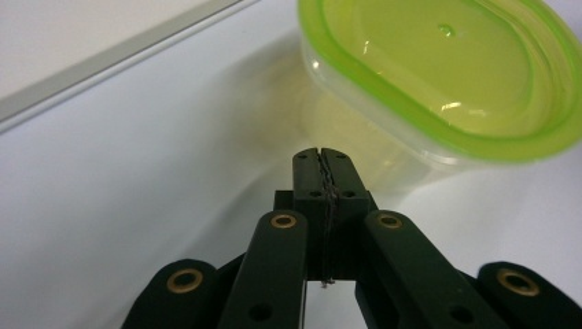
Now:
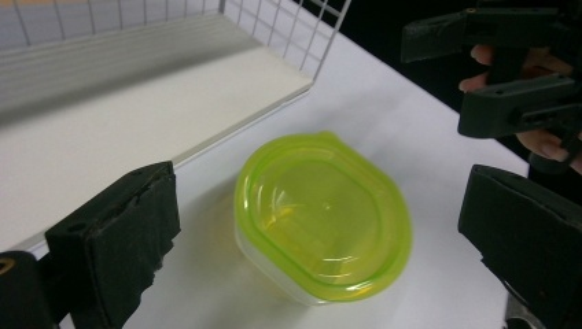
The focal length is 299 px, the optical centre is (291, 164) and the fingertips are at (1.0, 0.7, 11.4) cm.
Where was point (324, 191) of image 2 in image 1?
[440, 14]
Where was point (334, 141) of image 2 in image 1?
out of view
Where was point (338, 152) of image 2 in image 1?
out of view
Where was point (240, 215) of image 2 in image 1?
[315, 38]
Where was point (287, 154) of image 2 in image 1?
out of view
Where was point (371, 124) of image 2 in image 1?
out of view
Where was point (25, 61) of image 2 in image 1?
out of view
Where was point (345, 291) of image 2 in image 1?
[492, 147]
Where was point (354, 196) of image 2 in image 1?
[485, 25]
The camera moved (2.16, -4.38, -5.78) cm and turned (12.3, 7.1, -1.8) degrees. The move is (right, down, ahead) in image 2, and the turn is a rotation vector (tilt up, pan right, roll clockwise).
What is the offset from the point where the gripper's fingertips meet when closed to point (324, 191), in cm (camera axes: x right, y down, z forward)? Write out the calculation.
Same point in image 1: (440, 14)
Lens distortion: small
With the camera's turn undone = (440, 14) rotated by (-12.3, -7.1, 1.8) degrees = (390, 96)
Shift in y = 96 - 191 = -95 px
Pixels from centre = 96 - 164 = -68 px
Depth = (focal length * move down - pixels from centre * move ahead) / shift = (299 * (-4.38) - (-68) * (-5.78)) / (-95) = (-1309.62 - 393.04) / (-95) = -1702.66 / (-95) = 17.9 cm
Right of the camera = (x - centre x) * depth / focal length = (324 - 291) * 17.9 / 299 = 2.0 cm
Down from the camera = (y - centre y) * depth / focal length = (191 - 164) * 17.9 / 299 = 1.6 cm
Offset = (right, down, depth) - fingertips = (2.0, 1.6, 17.9) - (1.0, 0.7, 11.4) = (1.0, 0.9, 6.5) cm
Between the fingers? no
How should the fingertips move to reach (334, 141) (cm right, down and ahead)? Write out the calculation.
Same point in image 1: out of view, so can't triangulate
Depth by eye ≈ 20.5 cm
Right of the camera = (x - centre x) * depth / focal length = (334 - 291) * 20.5 / 299 = 2.9 cm
Down from the camera = (y - centre y) * depth / focal length = (141 - 164) * 20.5 / 299 = -1.6 cm
Offset = (right, down, depth) - fingertips = (2.9, -1.6, 20.5) - (1.0, 0.7, 11.4) = (1.9, -2.3, 9.1) cm
Between the fingers? no
